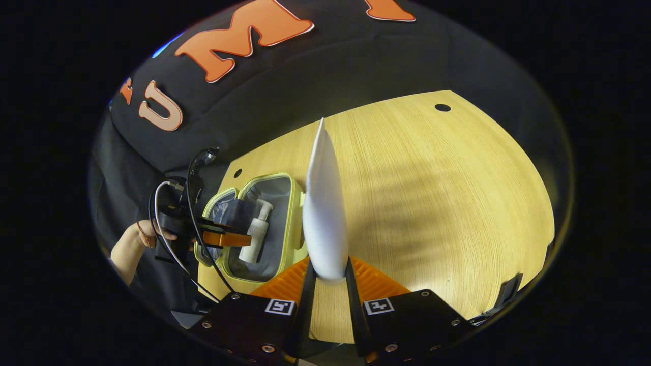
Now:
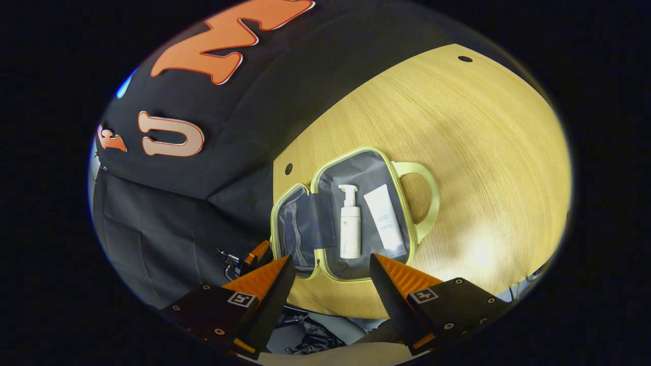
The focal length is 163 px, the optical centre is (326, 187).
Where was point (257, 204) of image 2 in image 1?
[203, 194]
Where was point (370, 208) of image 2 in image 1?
[276, 227]
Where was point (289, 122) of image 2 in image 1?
[251, 132]
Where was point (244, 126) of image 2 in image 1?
[215, 124]
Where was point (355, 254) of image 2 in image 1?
[249, 259]
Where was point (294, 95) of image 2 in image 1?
[263, 111]
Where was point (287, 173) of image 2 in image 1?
[235, 176]
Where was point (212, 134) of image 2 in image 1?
[189, 120]
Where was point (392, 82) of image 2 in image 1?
[352, 121]
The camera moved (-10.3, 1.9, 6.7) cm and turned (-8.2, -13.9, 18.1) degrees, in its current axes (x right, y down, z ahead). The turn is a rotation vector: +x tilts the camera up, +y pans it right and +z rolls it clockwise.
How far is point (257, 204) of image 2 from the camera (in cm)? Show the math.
In image 1: (203, 194)
Lens distortion: too large to triangulate
Depth by eye: about 90.0 cm
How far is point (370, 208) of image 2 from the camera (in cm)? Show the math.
In image 1: (276, 227)
Lens distortion: too large to triangulate
Depth by eye: about 34.2 cm
